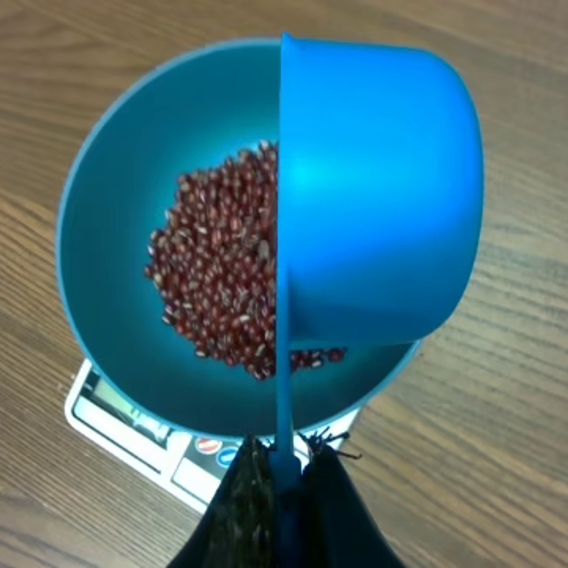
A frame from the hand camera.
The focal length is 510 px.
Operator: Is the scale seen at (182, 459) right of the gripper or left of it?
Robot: Left.
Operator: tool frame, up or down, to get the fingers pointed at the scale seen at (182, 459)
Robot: Down.
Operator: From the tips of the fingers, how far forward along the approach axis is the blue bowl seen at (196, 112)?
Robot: 0.194 m.
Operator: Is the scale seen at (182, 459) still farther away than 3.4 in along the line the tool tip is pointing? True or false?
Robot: True.
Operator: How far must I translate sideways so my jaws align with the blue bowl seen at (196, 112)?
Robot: Left: 0.054 m.
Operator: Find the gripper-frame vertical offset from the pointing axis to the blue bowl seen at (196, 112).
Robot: Up: 0.042 m.
